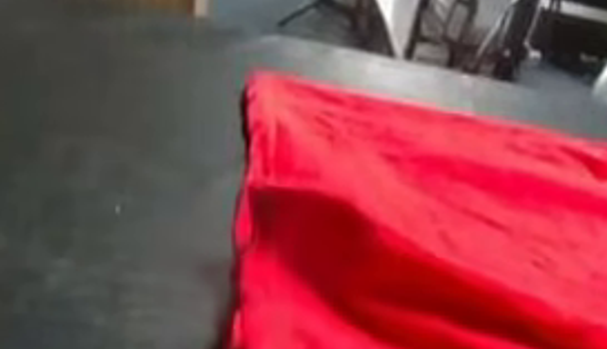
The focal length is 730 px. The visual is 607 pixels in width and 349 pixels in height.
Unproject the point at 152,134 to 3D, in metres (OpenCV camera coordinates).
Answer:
(-0.081, -0.021, 0.395)

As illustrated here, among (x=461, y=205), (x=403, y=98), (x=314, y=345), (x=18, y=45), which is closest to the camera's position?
(x=314, y=345)

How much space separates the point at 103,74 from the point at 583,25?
3807mm

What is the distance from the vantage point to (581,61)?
12.777ft

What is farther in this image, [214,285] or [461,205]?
[461,205]

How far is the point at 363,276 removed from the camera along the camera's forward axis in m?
0.30

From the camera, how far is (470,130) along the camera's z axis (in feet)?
1.57

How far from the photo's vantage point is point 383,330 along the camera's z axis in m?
0.27

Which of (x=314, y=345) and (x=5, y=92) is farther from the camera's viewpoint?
(x=5, y=92)

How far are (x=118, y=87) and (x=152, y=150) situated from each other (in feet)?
0.25

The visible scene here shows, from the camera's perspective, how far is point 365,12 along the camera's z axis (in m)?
3.46

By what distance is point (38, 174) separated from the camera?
334 mm

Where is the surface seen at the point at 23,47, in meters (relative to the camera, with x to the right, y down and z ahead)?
(-0.175, -0.078, 0.461)

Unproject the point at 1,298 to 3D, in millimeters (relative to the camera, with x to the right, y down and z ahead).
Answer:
(-108, 44, 255)

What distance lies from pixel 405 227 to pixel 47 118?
0.19 metres

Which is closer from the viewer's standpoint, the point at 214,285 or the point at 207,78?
the point at 214,285

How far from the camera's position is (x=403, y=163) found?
0.41 metres

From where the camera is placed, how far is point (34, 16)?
0.51m

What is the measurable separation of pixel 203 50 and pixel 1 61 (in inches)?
5.56

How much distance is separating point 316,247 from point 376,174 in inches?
3.80

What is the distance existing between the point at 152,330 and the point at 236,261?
5.4cm

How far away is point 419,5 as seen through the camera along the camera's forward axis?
3296 mm

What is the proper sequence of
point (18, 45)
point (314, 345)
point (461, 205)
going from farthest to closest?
point (18, 45) → point (461, 205) → point (314, 345)
